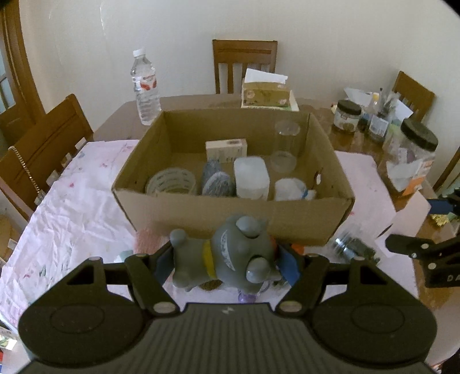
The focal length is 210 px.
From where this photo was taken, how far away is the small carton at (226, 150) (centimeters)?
40.1 cm.
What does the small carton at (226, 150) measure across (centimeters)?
4.6 cm.
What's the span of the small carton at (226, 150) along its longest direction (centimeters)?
7.8 cm.
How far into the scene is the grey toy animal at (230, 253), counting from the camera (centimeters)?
12.3 cm.
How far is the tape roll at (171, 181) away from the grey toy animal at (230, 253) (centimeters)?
26.6 cm.
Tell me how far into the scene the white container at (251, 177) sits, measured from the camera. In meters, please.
0.278 m.
